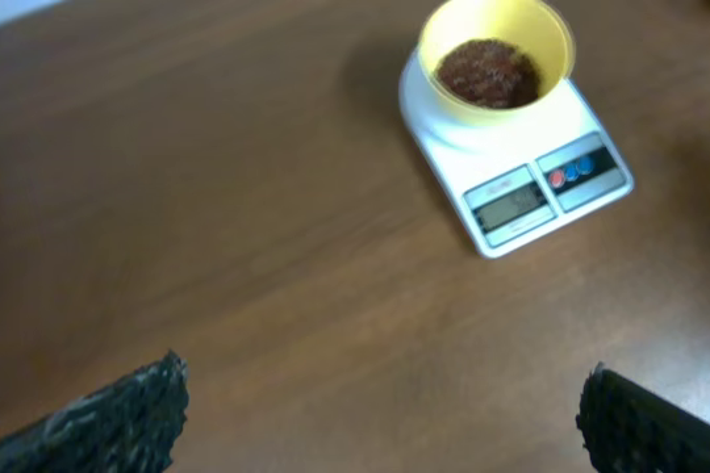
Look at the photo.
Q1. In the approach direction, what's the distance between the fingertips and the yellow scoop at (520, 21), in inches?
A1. Approximately 13.5 inches.

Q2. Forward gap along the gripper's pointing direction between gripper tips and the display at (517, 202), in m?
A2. The display at (517, 202): 0.277 metres.

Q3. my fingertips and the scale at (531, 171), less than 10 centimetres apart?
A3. No.

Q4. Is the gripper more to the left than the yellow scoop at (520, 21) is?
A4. Yes.

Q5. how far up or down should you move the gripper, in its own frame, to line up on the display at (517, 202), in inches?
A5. For the arm to point straight at the display at (517, 202), its up/down shift in the end effector's frame is 2.5 inches down.

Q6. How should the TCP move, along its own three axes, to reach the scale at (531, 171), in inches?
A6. The hand-frame displacement from the fingertips to the scale at (531, 171) is 4.9 inches right, 1.6 inches down and 11.6 inches forward.

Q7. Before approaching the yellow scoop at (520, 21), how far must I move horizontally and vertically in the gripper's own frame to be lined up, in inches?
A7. The gripper should go 4.4 inches right and 3.1 inches up.

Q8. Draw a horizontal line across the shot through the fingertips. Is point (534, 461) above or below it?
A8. In the shot, point (534, 461) is below the fingertips.

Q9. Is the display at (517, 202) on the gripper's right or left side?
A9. Right, judging by the image.

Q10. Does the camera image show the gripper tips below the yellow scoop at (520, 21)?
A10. Yes.

